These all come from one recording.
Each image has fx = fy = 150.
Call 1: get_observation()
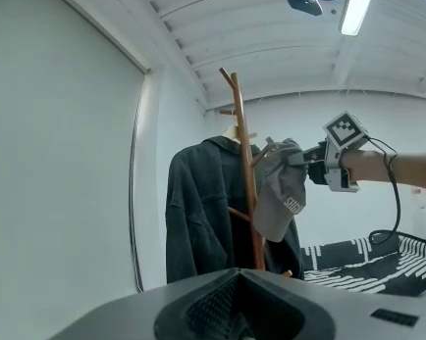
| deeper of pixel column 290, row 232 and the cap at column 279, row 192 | pixel column 290, row 232 |
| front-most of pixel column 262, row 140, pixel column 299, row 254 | pixel column 299, row 254 |
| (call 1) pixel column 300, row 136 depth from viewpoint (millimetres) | 1911 |
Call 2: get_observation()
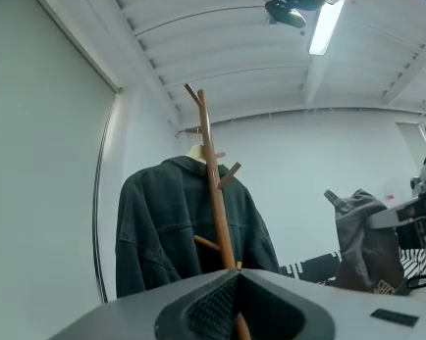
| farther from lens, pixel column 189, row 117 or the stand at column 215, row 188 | pixel column 189, row 117 |
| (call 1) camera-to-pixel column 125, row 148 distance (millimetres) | 1215 |
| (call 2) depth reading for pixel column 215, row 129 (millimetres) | 2468 |
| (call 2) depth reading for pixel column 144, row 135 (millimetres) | 1466 |
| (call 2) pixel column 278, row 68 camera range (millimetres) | 1783 |
